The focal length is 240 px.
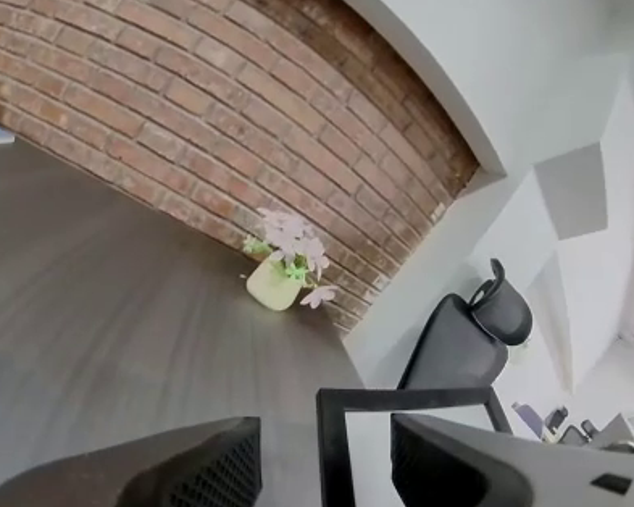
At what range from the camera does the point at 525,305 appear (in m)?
0.61

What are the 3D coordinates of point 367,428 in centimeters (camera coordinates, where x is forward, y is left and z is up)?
(11.9, -3.0, -10.2)

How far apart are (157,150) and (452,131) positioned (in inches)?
32.50

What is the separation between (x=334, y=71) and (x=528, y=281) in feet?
3.12

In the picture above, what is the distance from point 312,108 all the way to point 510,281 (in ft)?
2.71

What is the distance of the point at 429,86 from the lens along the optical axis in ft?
1.87

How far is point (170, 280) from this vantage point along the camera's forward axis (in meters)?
0.36

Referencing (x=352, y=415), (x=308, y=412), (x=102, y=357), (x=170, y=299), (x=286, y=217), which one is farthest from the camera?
(x=286, y=217)

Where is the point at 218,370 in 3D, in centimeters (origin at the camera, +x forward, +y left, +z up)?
(26.3, 12.2, -14.0)

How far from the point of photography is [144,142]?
1.645 ft

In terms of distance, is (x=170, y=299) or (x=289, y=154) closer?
(x=170, y=299)

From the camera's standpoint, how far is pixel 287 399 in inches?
11.28

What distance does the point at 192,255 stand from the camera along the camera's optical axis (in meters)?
0.48

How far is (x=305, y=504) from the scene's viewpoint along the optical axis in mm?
160

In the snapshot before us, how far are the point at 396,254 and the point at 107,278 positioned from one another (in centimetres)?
75.5

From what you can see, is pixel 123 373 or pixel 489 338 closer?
pixel 123 373

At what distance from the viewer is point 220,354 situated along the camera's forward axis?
289 mm

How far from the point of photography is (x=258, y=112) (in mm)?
553

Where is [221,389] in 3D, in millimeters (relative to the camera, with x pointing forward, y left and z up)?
(240, 111, -152)

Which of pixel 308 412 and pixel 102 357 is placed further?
pixel 308 412

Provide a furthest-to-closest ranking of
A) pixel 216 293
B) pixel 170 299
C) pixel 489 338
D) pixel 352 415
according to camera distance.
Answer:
pixel 489 338, pixel 216 293, pixel 170 299, pixel 352 415

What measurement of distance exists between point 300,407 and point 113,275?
31.7 cm

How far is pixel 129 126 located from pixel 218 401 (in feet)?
2.06
